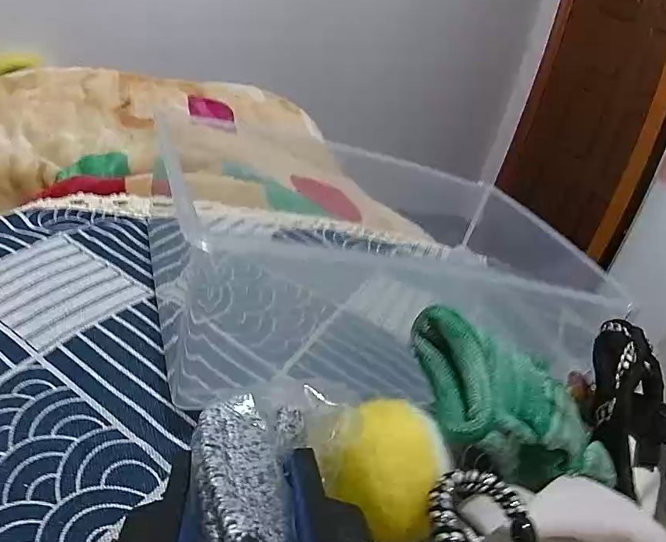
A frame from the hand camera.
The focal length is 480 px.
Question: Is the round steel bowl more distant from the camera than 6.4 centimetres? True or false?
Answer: I can't spot any round steel bowl.

Question: camera to the yellow fuzzy ball distance pls
Use centimetres. Use a full sentence.
Answer: The distance from the camera to the yellow fuzzy ball comes out to 12.8 centimetres.

Question: Which one is less deep in the scene, the colourful fleece blanket at [59, 126] or the spot at [211, 361]? Use a full sentence.
Answer: Between the colourful fleece blanket at [59, 126] and the spot at [211, 361], the lens is nearest to the spot at [211, 361].

Question: Need to know the nearer one: the spot at [123, 407] or the spot at [9, 168]. Use a full sentence.
Answer: Between the spot at [123, 407] and the spot at [9, 168], the lens is nearest to the spot at [123, 407].

